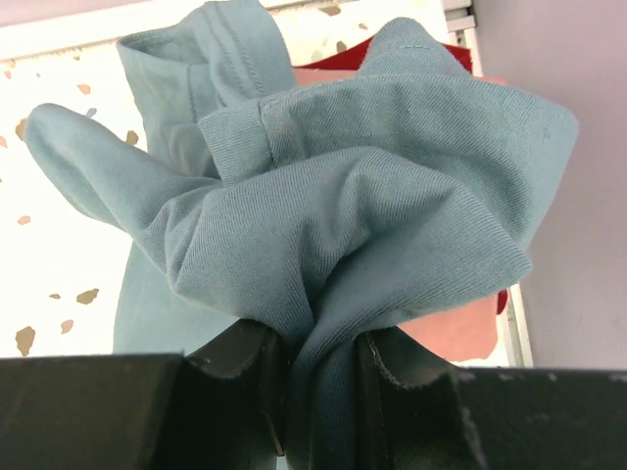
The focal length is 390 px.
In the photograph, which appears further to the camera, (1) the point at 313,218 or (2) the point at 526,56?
(2) the point at 526,56

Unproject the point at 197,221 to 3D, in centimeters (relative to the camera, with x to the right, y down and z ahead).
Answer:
(-3.6, -0.6, 11.3)

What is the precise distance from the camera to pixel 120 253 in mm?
302

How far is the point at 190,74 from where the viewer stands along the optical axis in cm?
18.2

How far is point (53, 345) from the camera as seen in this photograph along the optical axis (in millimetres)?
302

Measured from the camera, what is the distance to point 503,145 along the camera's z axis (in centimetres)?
9.9

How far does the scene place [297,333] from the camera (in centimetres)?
9.2

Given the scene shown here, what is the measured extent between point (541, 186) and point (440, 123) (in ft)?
0.109

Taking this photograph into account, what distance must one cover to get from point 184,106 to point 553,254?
0.305 metres

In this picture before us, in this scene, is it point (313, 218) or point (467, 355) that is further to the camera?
point (467, 355)

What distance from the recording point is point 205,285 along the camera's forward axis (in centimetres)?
10.0

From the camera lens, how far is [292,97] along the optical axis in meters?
0.106

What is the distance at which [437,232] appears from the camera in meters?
0.093

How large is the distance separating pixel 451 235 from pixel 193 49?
0.155 metres

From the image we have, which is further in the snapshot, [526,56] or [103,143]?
[526,56]

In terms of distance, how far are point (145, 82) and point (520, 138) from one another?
17.3cm

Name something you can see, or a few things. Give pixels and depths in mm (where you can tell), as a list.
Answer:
- dark red t-shirt (463, 57)
- cloth (333, 235): 100 mm

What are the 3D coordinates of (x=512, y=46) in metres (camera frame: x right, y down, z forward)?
(0.155, -0.158, 0.309)
